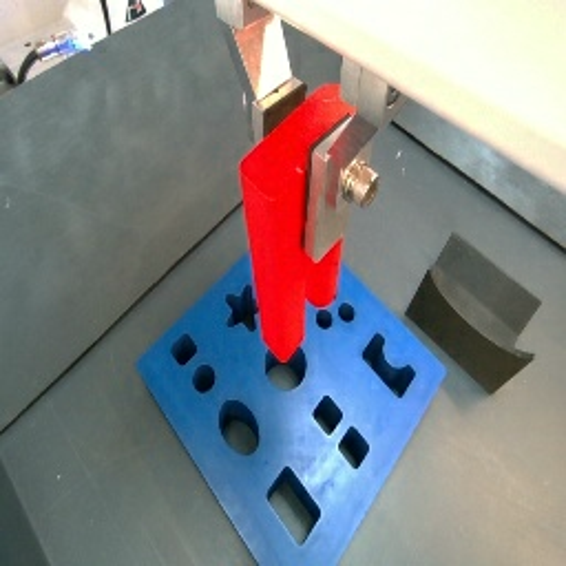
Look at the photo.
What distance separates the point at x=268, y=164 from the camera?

0.127 m

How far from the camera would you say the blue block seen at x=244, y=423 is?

0.370 m

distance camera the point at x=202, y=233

0.468 m

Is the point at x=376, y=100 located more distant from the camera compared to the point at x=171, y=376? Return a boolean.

False

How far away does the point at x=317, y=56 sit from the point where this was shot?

0.562 m

